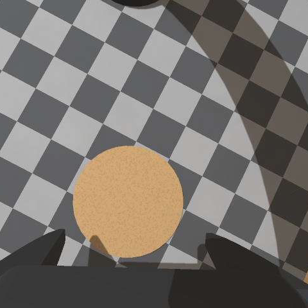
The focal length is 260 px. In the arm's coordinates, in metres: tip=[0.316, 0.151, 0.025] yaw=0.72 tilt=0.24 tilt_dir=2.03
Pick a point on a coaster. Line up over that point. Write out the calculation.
Coaster: pixel (127, 201)
Going straight down, the gripper lands at: (127, 220)
Error right in the image ~ 0.000 m
Error up in the image ~ 0.016 m
Image right, in the arm's axes = (cos(yaw), sin(yaw)) = (cos(0.72), sin(0.72)) = (0.752, 0.659)
Image up, in the arm's axes = (-sin(yaw), cos(yaw)) = (-0.659, 0.752)
Move = error right * image right + error up * image up = 0.000 * (0.752, 0.659) + 0.016 * (-0.659, 0.752) = (-0.011, 0.012) m
New position = tip + move = (0.316, 0.151) + (-0.011, 0.012) = (0.305, 0.163) m
Length of the move = sqrt((-0.011)**2 + 0.012**2) = 0.016 m
Already lined up (within 0.02 m)? 0.016 < 0.02, so yes
